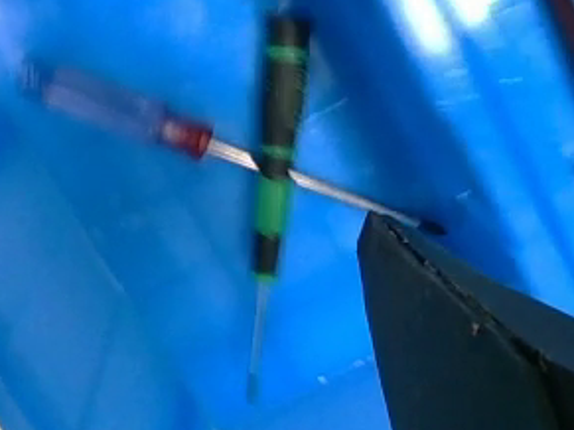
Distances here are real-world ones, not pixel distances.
spatial distance the spot at pixel (99, 306) to the spot at pixel (42, 352):
58 mm
proximity winner the spot at pixel (91, 150) vs the spot at pixel (423, 429):
the spot at pixel (423, 429)
lens-to-spot at pixel (342, 77) distance:
290 mm
closer to camera (the spot at pixel (99, 306) vs the spot at pixel (42, 352)):
the spot at pixel (42, 352)
the spot at pixel (511, 109) z-depth:
189 mm
range to the spot at pixel (223, 356):
328 mm
distance the spot at pixel (223, 356) to the spot at pixel (342, 77):
125 mm
